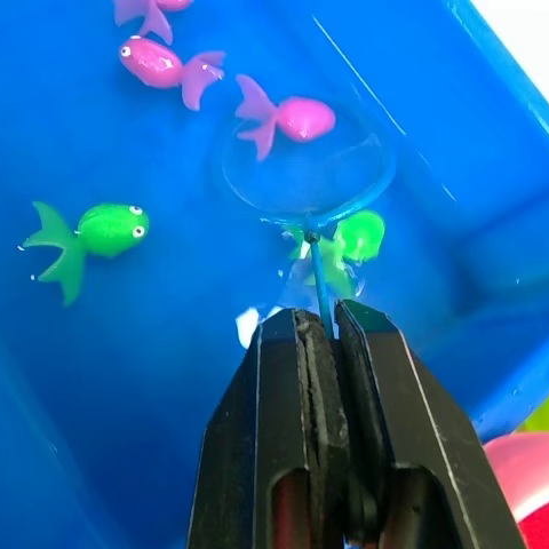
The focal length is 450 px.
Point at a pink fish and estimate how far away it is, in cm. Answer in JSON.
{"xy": [150, 60], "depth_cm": 18.1}
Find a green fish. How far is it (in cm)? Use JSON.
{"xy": [111, 228], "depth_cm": 16.1}
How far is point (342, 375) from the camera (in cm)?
7.6
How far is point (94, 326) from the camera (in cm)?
16.3
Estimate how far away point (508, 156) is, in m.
0.162
